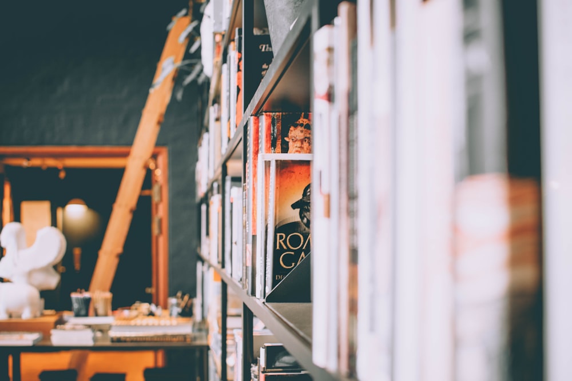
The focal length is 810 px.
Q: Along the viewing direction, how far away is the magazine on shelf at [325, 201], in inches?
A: approx. 26.1 in
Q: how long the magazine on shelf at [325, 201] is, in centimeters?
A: approx. 28.0 cm
